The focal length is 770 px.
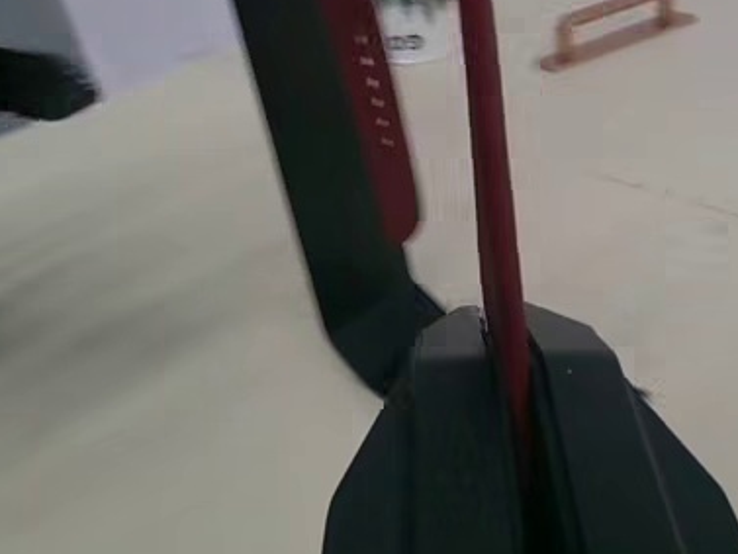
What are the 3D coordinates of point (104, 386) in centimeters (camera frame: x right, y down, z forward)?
(-11.8, 4.9, 35.3)

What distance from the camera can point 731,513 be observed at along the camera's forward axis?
2.48 inches

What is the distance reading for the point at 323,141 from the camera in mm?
277

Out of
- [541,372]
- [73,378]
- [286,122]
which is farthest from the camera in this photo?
[73,378]

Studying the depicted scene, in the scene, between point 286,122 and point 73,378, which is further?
point 73,378

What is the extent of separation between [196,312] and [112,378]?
0.169 feet

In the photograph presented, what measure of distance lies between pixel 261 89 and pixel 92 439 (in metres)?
0.164

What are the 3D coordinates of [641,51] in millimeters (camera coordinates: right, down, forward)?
(201, -167, 550)

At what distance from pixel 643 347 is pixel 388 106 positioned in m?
0.134

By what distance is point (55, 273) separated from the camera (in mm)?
456

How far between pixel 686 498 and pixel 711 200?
33.8 cm

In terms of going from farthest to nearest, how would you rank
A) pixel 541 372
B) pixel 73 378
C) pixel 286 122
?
pixel 73 378, pixel 286 122, pixel 541 372

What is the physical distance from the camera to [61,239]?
49.2 cm

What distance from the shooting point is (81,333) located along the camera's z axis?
395mm

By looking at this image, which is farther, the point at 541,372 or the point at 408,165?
the point at 408,165

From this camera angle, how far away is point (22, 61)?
294 mm

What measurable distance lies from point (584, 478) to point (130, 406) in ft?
0.993

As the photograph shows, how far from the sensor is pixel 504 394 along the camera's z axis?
7.1cm

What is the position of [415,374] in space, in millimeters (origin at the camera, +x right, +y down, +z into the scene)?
(4, 9, 72)

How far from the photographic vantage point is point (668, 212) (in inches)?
14.40

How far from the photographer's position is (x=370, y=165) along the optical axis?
29.2 centimetres

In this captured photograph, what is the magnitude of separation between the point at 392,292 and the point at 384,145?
0.066 m
